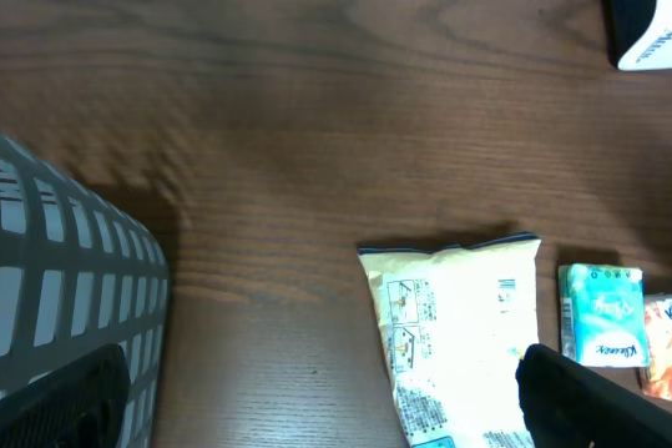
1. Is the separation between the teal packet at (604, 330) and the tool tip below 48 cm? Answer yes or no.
yes
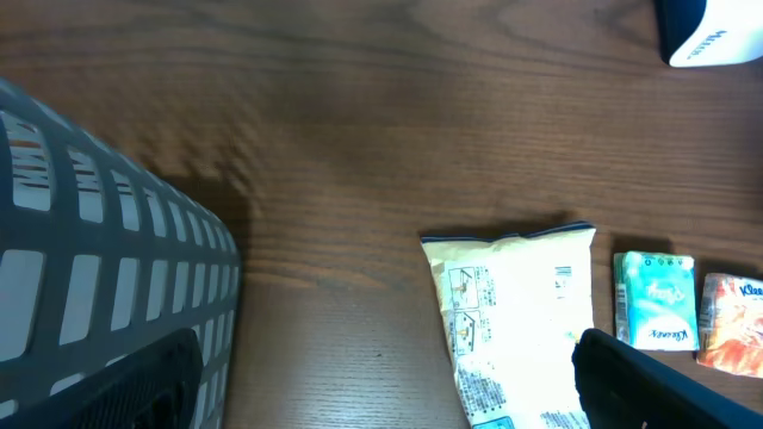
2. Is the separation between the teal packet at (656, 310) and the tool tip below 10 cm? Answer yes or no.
no
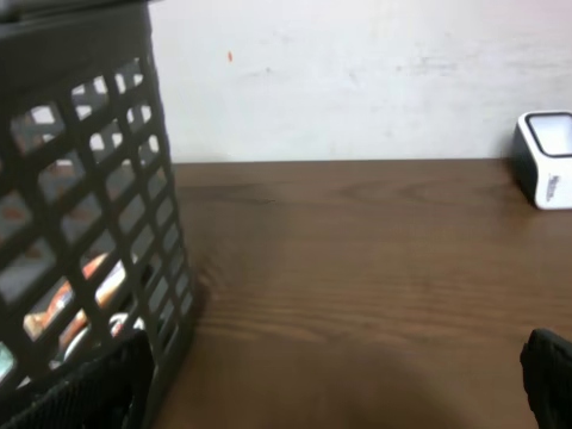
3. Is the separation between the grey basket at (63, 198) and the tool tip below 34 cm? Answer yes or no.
yes
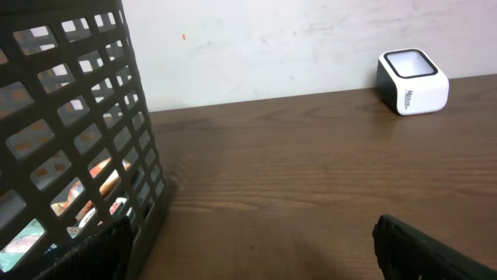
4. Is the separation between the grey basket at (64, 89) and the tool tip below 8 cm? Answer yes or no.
no
